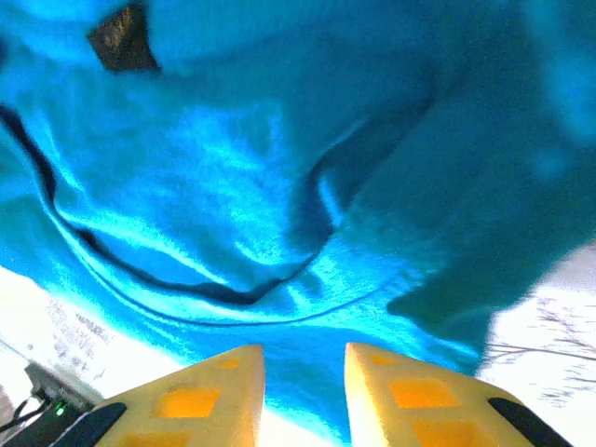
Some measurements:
Locate the dark label in 3D relative to the camera. Output x, y, z in mm, where the axes are x right, y up, z backward.

(-46, 48, -93)

